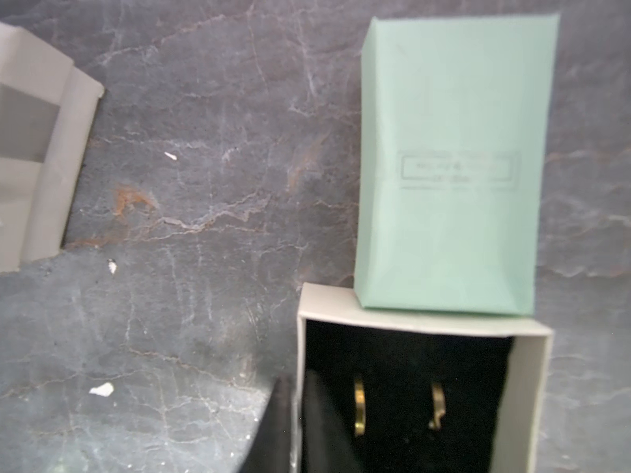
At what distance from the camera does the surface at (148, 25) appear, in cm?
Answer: 10.4 centimetres
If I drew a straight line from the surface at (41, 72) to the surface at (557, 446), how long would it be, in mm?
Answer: 234 millimetres
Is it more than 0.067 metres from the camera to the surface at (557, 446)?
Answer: Yes
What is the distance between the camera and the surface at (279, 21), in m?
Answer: 0.103 metres
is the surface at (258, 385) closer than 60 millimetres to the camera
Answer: No
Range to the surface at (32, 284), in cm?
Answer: 11.3 centimetres
